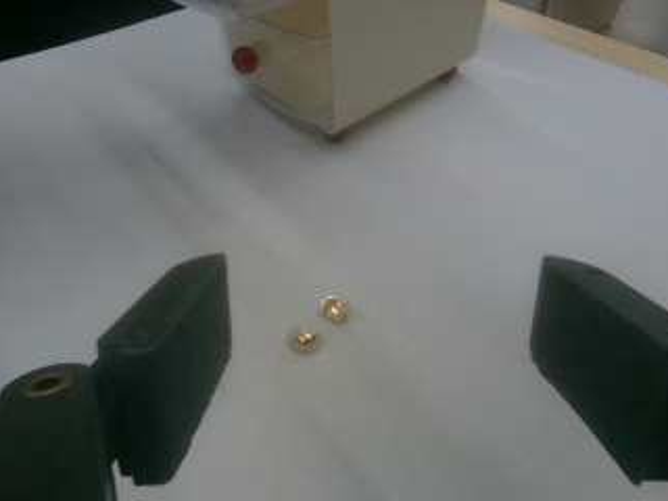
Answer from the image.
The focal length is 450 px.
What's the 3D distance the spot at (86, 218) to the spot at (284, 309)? The distance is about 146 mm.
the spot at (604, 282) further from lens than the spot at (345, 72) Nope.
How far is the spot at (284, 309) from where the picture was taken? Roughly 230 mm.
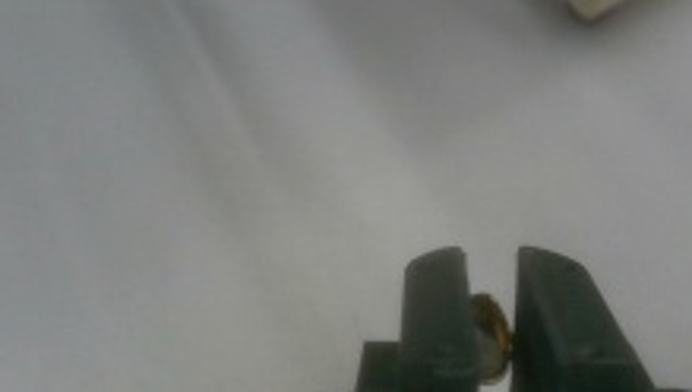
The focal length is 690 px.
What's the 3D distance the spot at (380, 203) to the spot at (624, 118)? The distance is about 75 mm.
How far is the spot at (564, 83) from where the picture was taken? Roughly 201 mm.
